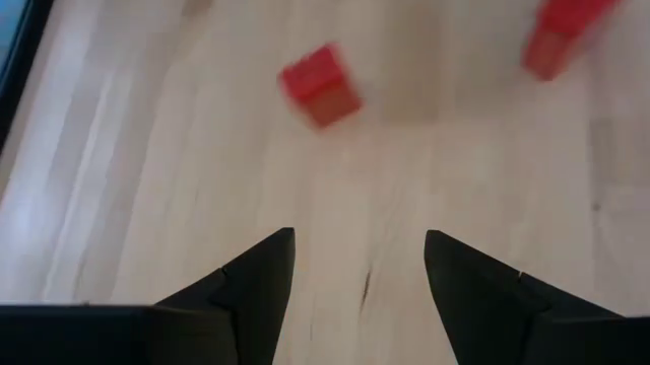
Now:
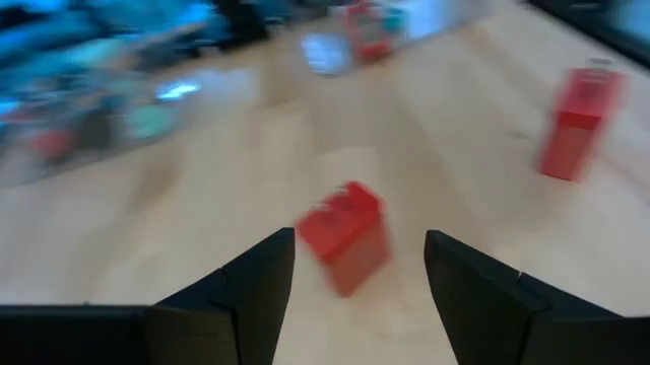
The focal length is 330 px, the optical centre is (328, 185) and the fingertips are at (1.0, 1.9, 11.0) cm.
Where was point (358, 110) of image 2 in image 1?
out of view
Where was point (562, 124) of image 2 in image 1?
[546, 26]
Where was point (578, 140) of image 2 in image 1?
[555, 46]
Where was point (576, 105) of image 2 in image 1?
[565, 10]
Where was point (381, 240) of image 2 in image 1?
[348, 95]
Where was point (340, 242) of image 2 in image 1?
[314, 90]
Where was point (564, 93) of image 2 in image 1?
out of view
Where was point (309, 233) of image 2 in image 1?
[289, 79]
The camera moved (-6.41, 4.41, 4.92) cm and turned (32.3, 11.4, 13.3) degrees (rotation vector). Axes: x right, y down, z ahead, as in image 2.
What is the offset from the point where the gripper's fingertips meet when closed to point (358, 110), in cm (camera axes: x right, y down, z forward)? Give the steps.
In image 1: out of view, so can't triangulate
Depth by eye ≈ 32.8 cm
Right of the camera = (x - centre x) × depth / focal length = (358 - 328) × 32.8 / 330 = 3.0 cm
Down from the camera = (y - centre y) × depth / focal length = (110 - 185) × 32.8 / 330 = -7.5 cm
From the fingertips = (right, down, depth) - fingertips = (3.0, -7.5, 32.8) - (1.0, 1.9, 11.0) = (2.0, -9.4, 21.8) cm
Between the fingers? no
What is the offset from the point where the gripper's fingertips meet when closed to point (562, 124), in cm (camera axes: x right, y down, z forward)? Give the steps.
In image 1: (546, 26)
Lens distortion: small
With the camera's turn undone = (546, 26) rotated by (-32.3, -11.4, -13.3) degrees = (429, 197)
Disparity in x = 429 - 562 = -133 px
Pixels from centre = 429 - 328 = 101 px
Depth = (focal length × move right - pixels from centre × move ahead) / disparity = (330 × (-6.41) - 101 × 4.92) / (-133) = (-2115.3 - 496.92) / (-133) = -2612.22 / (-133) = 19.6 cm
Right of the camera ≈ 14.1 cm
Down from the camera ≈ -3.7 cm
From the fingertips = (right, down, depth) - fingertips = (14.1, -3.7, 19.6) - (1.0, 1.9, 11.0) = (13.1, -5.6, 8.6) cm
Between the fingers? no
